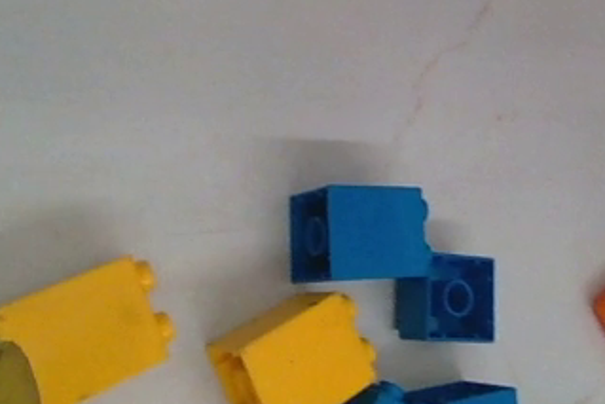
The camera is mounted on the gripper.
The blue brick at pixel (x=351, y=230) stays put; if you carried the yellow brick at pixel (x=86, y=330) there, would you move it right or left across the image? Right.
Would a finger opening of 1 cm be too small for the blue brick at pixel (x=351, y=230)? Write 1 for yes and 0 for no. 1
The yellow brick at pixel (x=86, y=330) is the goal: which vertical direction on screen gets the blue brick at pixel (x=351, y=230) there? Down.
